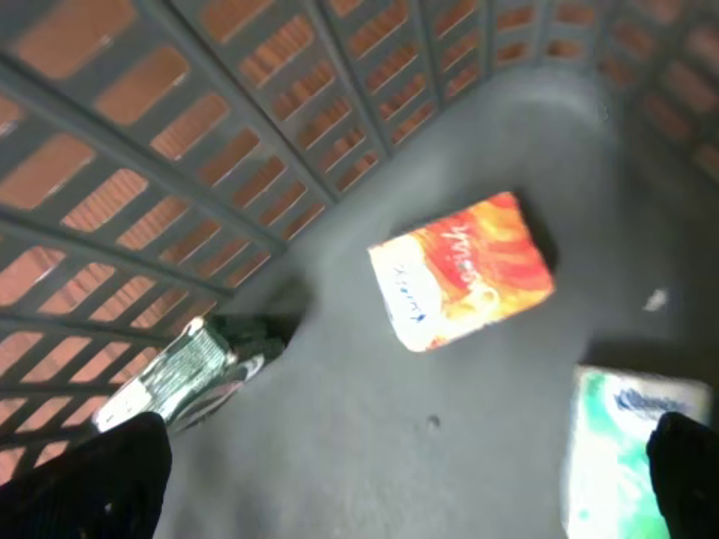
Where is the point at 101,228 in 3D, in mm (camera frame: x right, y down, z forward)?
(-83, -13, 165)

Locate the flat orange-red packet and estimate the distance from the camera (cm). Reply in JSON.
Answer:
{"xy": [465, 270], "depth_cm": 21.8}

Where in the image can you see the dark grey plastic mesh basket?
[89, 166]

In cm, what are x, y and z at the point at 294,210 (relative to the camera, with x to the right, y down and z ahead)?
(-3.0, -2.8, 23.1)

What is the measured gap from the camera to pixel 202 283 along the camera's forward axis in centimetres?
23.0

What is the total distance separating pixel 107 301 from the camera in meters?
0.196

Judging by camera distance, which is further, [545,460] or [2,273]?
[545,460]

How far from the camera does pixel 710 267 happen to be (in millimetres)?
220

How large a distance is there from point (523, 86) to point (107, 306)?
0.722 ft

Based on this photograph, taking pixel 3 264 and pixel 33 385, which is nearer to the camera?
pixel 3 264

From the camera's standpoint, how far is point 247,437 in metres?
0.256

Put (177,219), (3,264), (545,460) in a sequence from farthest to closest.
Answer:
(545,460)
(177,219)
(3,264)

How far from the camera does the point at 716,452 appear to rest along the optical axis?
2.79 inches

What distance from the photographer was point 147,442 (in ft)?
0.312

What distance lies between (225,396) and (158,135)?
14.5cm

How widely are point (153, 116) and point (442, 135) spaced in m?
0.152

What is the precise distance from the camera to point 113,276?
18.7 centimetres

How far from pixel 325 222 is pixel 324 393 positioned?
0.288ft

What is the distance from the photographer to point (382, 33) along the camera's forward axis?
175 millimetres
